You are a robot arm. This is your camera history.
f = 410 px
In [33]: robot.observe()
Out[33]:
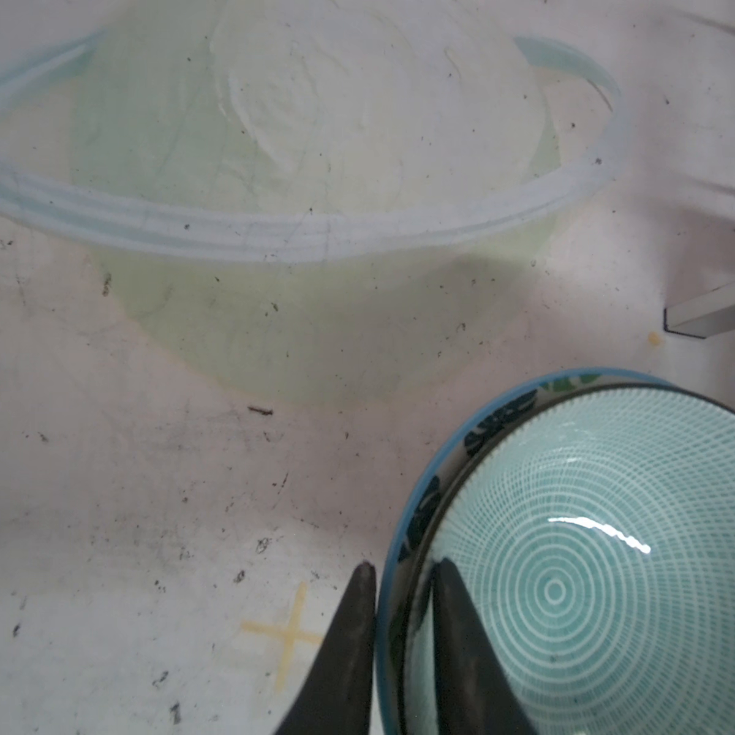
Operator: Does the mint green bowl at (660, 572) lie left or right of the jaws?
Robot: Right for the mint green bowl at (660, 572).
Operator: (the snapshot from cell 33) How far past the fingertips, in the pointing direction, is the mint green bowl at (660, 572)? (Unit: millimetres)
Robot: Estimated 19 millimeters.
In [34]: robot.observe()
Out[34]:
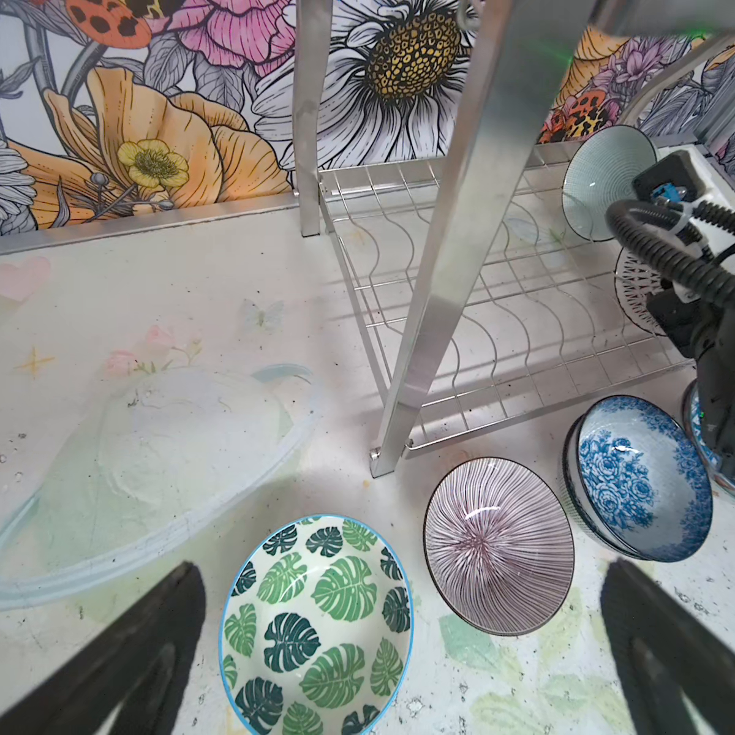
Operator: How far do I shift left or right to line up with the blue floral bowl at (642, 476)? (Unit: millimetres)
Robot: Just about 212 millimeters right.
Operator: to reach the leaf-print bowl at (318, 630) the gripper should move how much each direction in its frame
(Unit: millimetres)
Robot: 62 millimeters left, 215 millimeters down and 124 millimeters forward in the gripper frame.
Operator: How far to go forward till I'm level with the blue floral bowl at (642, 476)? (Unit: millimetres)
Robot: 215 millimeters ahead.
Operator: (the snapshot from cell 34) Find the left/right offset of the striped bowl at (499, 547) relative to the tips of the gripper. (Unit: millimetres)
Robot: 79 millimeters right to line up with the striped bowl at (499, 547).
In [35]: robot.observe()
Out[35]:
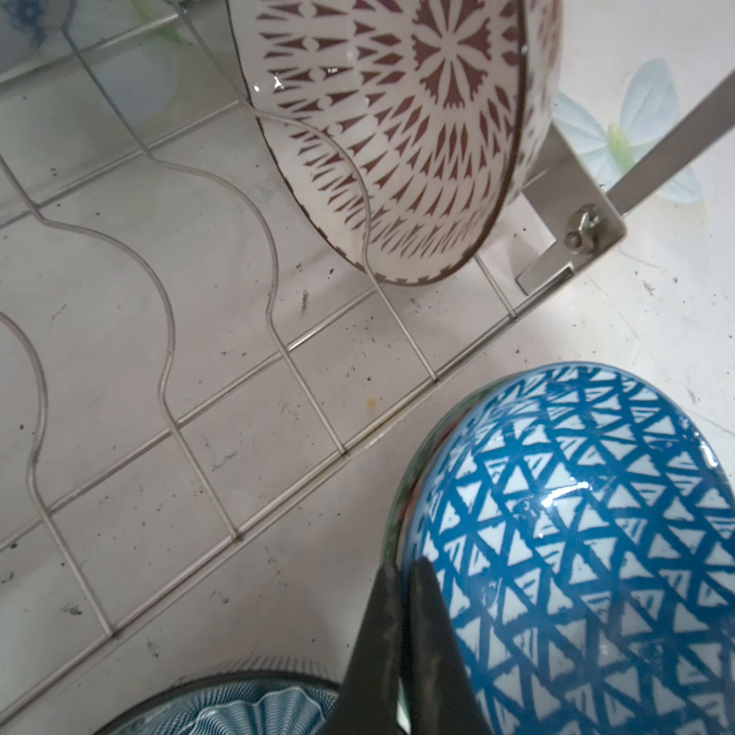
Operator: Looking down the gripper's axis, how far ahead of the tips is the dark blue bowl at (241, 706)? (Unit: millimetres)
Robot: Approximately 9 millimeters.
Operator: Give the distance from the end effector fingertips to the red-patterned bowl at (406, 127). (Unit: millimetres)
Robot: It's 143 millimeters.
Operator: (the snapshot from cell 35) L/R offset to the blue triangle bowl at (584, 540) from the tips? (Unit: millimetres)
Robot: Estimate: 66 millimeters right.
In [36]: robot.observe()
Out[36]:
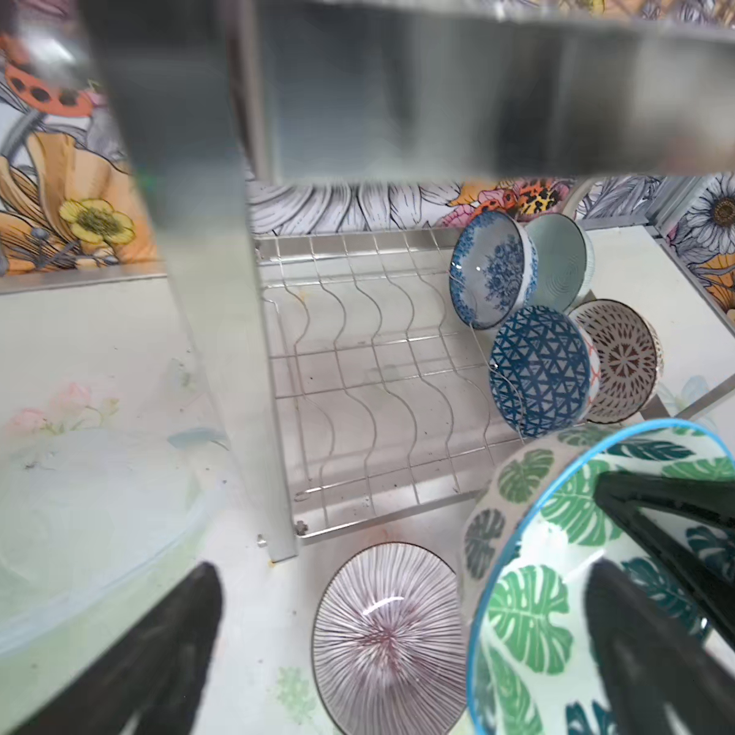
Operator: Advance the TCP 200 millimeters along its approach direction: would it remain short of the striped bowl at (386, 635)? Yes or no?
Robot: No.
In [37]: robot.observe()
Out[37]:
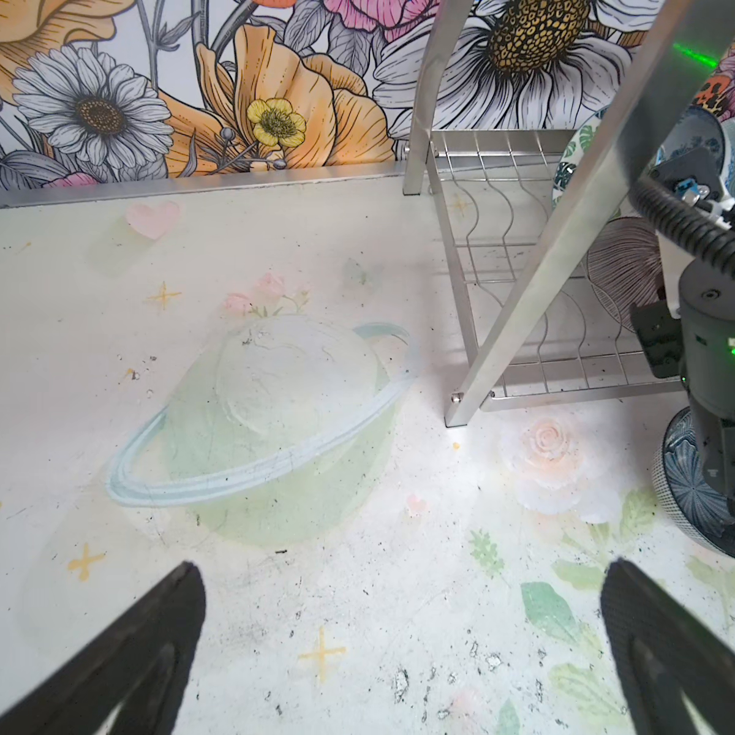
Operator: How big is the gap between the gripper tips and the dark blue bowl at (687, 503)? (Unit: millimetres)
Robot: It measures 355 millimeters.
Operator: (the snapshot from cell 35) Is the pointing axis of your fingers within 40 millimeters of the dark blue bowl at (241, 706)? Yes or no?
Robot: No.
